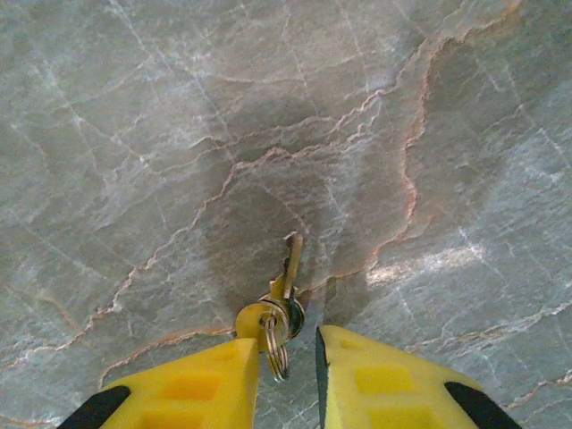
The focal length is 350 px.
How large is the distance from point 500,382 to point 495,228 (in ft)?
0.157

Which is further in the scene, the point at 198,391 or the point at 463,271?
the point at 463,271

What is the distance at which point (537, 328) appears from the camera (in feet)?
0.327

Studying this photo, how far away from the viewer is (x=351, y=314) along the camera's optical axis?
96 mm

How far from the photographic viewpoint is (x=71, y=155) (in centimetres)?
8.4

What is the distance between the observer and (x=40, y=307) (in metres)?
0.091

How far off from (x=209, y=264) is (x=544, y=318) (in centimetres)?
9.5

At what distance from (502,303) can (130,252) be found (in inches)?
4.00

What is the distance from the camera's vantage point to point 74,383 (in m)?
0.096

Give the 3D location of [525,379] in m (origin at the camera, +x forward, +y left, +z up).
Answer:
(0.103, -0.072, -0.049)

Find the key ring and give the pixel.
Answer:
(273, 346)

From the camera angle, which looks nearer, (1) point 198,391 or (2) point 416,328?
(1) point 198,391

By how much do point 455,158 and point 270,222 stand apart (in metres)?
0.049

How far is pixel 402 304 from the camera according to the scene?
9.6 centimetres

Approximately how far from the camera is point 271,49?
3.19 inches

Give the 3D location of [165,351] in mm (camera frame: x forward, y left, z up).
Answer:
(96, 32, -37)

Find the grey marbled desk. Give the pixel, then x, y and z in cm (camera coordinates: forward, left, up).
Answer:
(134, 134), at (8.3, 3.5, 1.9)

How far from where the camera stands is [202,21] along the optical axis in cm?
7.9
